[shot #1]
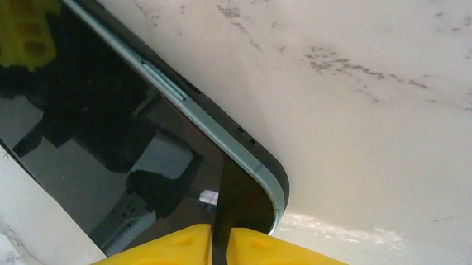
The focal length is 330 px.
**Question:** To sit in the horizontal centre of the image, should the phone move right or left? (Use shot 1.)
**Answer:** right

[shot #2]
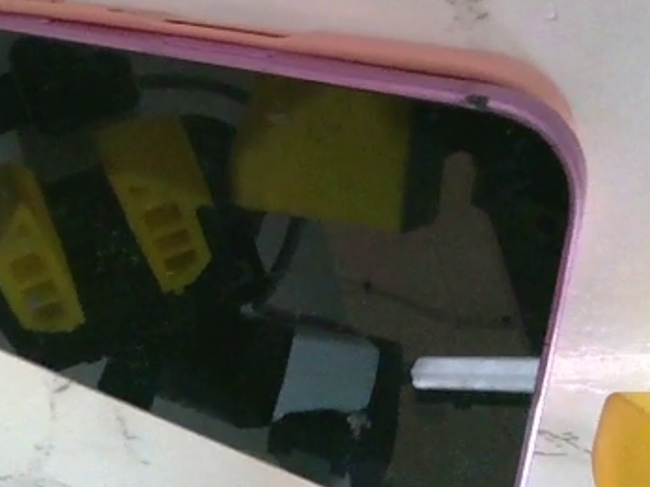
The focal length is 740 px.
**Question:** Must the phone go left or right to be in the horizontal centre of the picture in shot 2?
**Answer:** right

